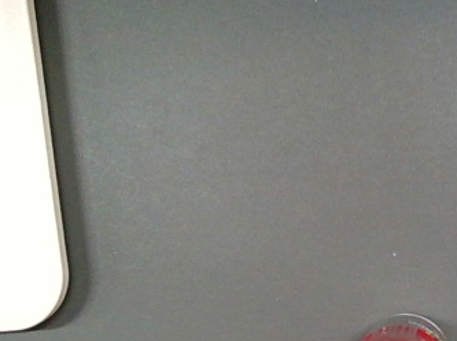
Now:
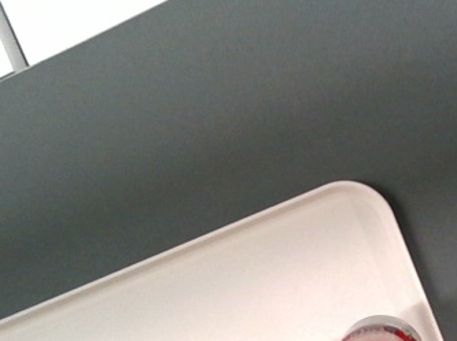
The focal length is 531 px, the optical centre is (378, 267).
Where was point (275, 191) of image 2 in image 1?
out of view
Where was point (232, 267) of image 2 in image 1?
out of view
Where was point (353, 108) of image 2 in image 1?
out of view
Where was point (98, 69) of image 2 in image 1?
out of view
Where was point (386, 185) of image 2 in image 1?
out of view
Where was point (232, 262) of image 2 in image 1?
out of view
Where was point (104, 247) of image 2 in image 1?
out of view
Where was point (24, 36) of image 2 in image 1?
out of view
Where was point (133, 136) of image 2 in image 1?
out of view
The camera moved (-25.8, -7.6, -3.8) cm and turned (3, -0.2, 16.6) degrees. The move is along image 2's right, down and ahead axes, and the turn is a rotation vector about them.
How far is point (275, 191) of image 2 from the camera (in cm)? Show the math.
In image 1: out of view, so can't triangulate
Depth ≈ 34.8 cm
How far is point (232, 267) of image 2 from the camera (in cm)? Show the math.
In image 1: out of view, so can't triangulate
Depth ≈ 35.1 cm
